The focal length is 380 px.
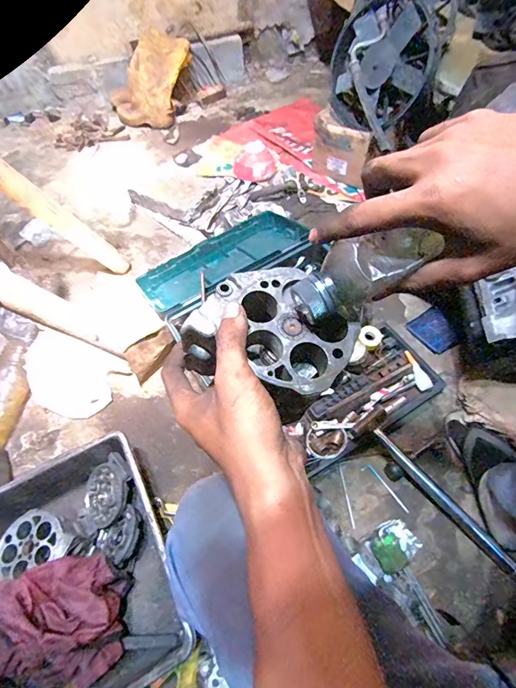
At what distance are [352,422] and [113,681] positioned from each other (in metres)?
0.589

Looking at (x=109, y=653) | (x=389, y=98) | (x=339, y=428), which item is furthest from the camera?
(x=389, y=98)

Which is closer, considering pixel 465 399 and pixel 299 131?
pixel 465 399

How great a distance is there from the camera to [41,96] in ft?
5.168

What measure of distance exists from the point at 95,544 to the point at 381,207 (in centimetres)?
75.5

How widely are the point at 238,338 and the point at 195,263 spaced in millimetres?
836

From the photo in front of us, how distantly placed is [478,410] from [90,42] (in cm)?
187.8

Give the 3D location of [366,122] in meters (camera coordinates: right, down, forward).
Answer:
(0.329, -0.674, 1.152)

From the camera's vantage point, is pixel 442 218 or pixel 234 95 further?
pixel 234 95

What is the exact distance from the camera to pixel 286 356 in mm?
272

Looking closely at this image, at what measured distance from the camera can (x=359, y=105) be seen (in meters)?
1.123

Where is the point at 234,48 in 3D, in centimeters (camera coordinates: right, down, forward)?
(-9.8, -122.1, 156.0)

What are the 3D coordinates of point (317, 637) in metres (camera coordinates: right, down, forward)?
(0.034, 0.167, 0.215)

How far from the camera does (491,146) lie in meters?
0.209

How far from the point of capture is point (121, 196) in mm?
1315

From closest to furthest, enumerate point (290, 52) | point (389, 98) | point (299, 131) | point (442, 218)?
point (442, 218) → point (389, 98) → point (299, 131) → point (290, 52)

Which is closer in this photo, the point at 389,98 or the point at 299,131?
the point at 389,98

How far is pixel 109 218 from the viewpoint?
4.105 ft

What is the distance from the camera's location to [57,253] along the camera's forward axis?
1203 mm

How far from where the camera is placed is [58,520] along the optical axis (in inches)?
25.88

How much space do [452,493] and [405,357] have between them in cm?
29.6

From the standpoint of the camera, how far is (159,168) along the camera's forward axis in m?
1.367

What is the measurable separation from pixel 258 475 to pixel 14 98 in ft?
6.528
